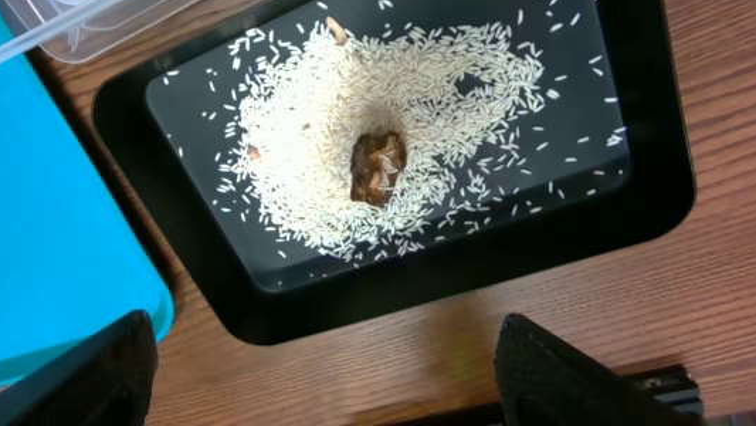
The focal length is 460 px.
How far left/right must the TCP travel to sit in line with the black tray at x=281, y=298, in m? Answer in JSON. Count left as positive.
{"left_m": 0.031}
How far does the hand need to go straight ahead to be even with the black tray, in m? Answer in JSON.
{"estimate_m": 0.183}
